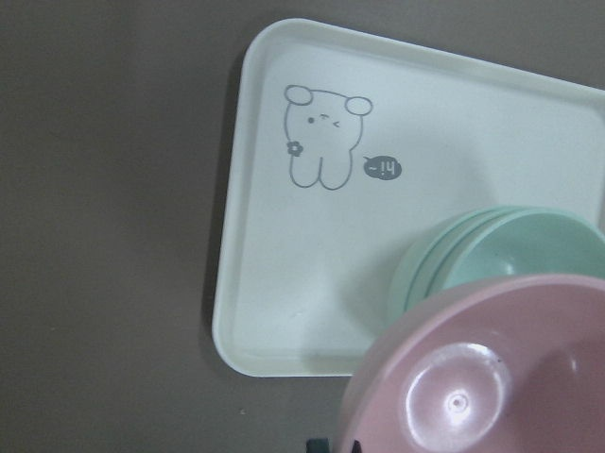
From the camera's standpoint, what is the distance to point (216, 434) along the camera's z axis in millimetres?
290

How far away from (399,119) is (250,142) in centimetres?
10.5

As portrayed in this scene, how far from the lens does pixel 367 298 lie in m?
0.310

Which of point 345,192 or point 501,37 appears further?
point 501,37

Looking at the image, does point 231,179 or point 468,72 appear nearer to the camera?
point 231,179

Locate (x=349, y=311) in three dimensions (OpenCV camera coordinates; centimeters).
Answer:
(3.2, 5.8, 30.7)

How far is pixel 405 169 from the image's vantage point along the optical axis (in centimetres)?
30.7

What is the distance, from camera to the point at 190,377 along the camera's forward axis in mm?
281

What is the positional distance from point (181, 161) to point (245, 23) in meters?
0.093

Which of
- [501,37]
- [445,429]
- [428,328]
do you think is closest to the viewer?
[428,328]

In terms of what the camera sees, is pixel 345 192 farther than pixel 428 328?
Yes

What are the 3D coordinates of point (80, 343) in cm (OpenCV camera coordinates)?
(-13.1, 6.8, 26.0)

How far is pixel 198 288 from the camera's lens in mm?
276

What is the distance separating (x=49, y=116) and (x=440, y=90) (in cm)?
24.7

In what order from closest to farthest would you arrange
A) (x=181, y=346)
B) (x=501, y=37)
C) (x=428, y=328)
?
1. (x=428, y=328)
2. (x=181, y=346)
3. (x=501, y=37)

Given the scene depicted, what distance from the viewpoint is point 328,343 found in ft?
1.000

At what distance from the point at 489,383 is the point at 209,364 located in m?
0.168

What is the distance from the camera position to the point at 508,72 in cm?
32.1

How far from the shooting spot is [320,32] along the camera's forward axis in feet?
0.908

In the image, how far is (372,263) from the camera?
0.308 metres

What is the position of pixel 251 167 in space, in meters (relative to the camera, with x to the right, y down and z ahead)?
(-0.032, -0.039, 0.277)

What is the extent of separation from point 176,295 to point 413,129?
0.634 ft

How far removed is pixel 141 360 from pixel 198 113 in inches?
6.10
